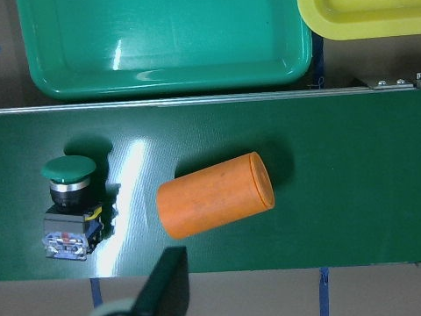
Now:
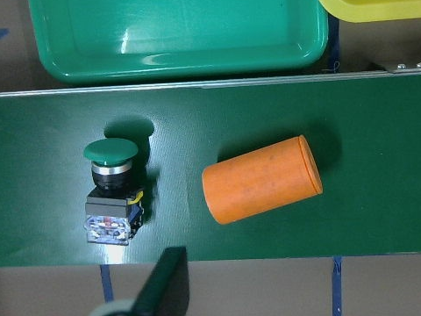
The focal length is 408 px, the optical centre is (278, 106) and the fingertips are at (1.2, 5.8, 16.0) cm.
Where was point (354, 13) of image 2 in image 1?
[338, 31]
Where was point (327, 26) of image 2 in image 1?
[311, 44]
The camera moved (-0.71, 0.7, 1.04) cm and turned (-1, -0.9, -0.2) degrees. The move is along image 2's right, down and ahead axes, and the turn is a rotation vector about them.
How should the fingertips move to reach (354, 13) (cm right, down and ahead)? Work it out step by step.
In image 1: (338, 31)
Lens distortion: small, but the parallax is too slight for a reliable depth
Depth by eye ≈ 33.7 cm
Right of the camera = (x − centre x) × depth ÷ focal length = (354 − 278) × 33.7 ÷ 408 = 6.3 cm
Down from the camera = (y − centre y) × depth ÷ focal length = (13 − 106) × 33.7 ÷ 408 = -7.7 cm
Offset = (right, down, depth) − fingertips = (6.3, -7.7, 33.7) − (1.2, 5.8, 16.0) = (5.1, -13.5, 17.7) cm
Between the fingers? no
